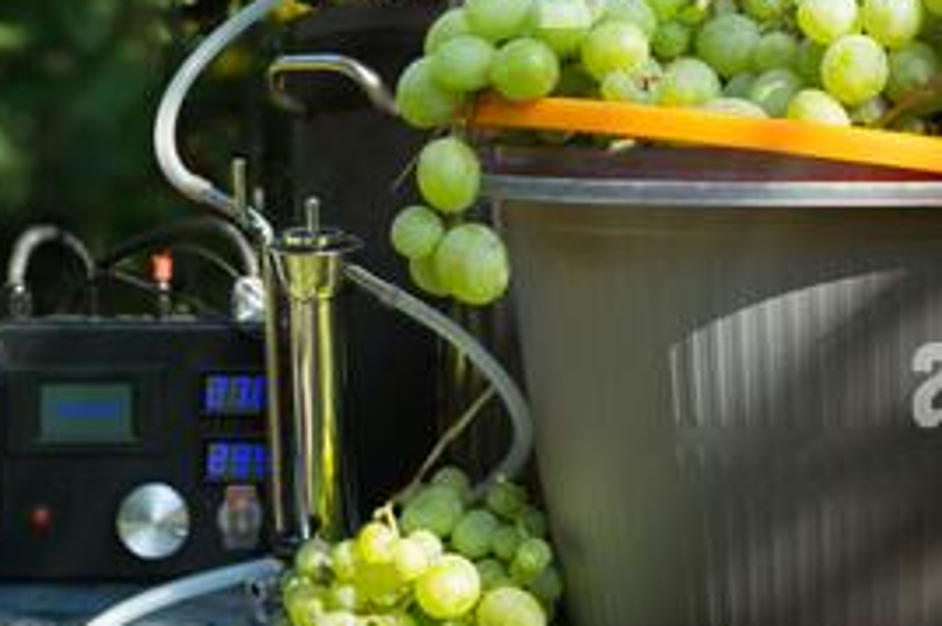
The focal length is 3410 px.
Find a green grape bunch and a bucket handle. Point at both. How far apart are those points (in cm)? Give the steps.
Green grape bunch: at (421, 599), depth ≈ 144.4 cm
Bucket handle: at (327, 71), depth ≈ 163.1 cm
Gap in the image plane ≈ 22.3 cm
Depth gap = 163.1 − 144.4 = 18.7 cm
Distance = √(gap in the image plane² + depth gap²) = √(22.3² + 18.7²) = 29.1 cm
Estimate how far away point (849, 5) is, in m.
1.39
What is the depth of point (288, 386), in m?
1.57
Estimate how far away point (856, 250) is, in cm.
135.6
